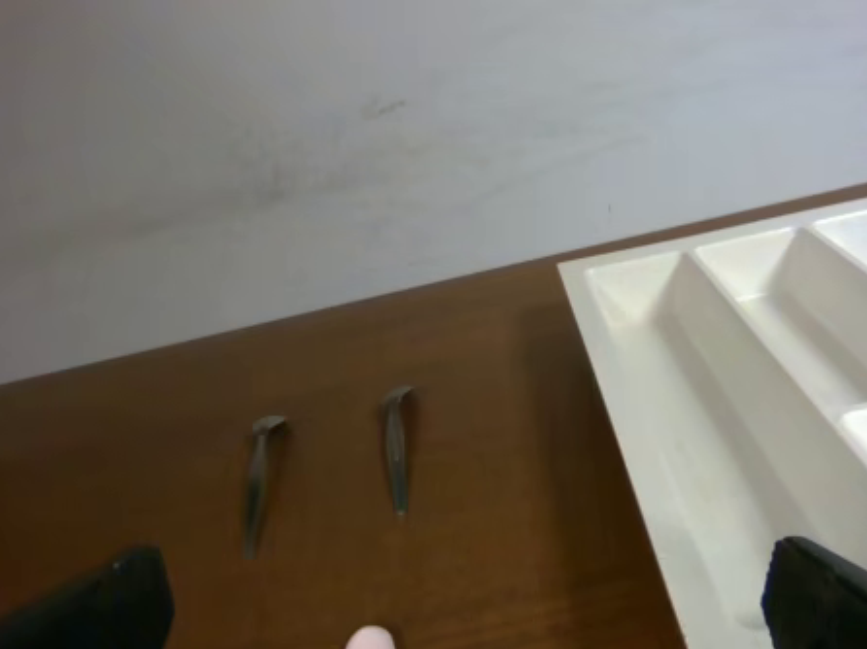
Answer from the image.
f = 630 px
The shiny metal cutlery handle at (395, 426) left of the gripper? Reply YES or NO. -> YES
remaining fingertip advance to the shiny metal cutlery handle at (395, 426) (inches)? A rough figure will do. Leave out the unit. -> 11
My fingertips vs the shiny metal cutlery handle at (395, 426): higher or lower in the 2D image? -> lower
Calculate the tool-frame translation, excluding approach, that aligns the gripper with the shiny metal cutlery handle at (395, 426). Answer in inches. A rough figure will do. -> left: 2; down: 6
